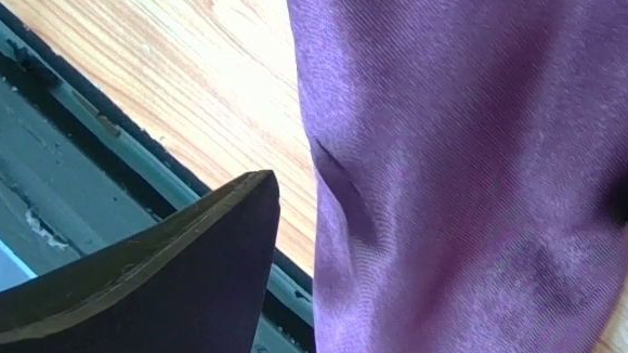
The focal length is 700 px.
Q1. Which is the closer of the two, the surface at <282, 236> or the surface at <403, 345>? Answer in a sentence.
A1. Weighing the surface at <282, 236> against the surface at <403, 345> for camera distance, the nearer is the surface at <403, 345>.

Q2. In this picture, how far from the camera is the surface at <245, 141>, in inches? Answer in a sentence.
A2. The distance from the camera to the surface at <245, 141> is 9 inches.

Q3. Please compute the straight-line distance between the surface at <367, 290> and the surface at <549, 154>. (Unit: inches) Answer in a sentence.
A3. Taking depth into account, the surface at <367, 290> and the surface at <549, 154> are 2 inches apart.

